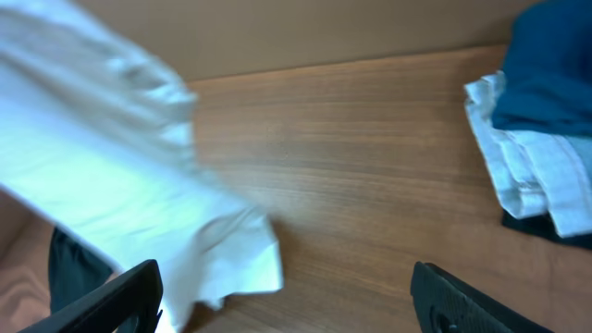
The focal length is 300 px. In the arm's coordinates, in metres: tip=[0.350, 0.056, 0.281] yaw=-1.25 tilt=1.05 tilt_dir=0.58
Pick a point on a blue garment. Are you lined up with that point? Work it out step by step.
Blue garment: pixel (546, 98)
Going straight down, the gripper lands at: (402, 332)
Offset right in the image ≈ 0.178 m
Offset up in the image ≈ 0.189 m
Image right, in the arm's axes = (cos(yaw), sin(yaw)) = (cos(-1.25), sin(-1.25)) = (0.315, -0.949)
Image up, in the arm's axes = (-sin(yaw), cos(yaw)) = (0.949, 0.315)
Move = offset right · image right + offset up · image up = 0.178 · (0.315, -0.949) + 0.189 · (0.949, 0.315) = (0.235, -0.109) m
Goal = tip + move = (0.350, 0.056) + (0.235, -0.109) = (0.585, -0.053) m
Distance to move = √(0.235² + (-0.109)²) = 0.259 m
Lined up (within 0.02 m)? 0.259 ≥ 0.02, so no
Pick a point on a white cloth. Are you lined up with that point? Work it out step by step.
White cloth: pixel (533, 162)
Going straight down, the gripper lands at: (402, 332)
Offset right in the image ≈ 0.152 m
Offset up in the image ≈ 0.135 m
Image right, in the arm's axes = (cos(yaw), sin(yaw)) = (cos(-1.25), sin(-1.25)) = (0.315, -0.949)
Image up, in the arm's axes = (-sin(yaw), cos(yaw)) = (0.949, 0.315)
Move = offset right · image right + offset up · image up = 0.152 · (0.315, -0.949) + 0.135 · (0.949, 0.315) = (0.176, -0.102) m
Goal = tip + move = (0.350, 0.056) + (0.176, -0.102) = (0.526, -0.046) m
Distance to move = √(0.176² + (-0.102)²) = 0.203 m
Lined up (within 0.02 m)? 0.203 ≥ 0.02, so no
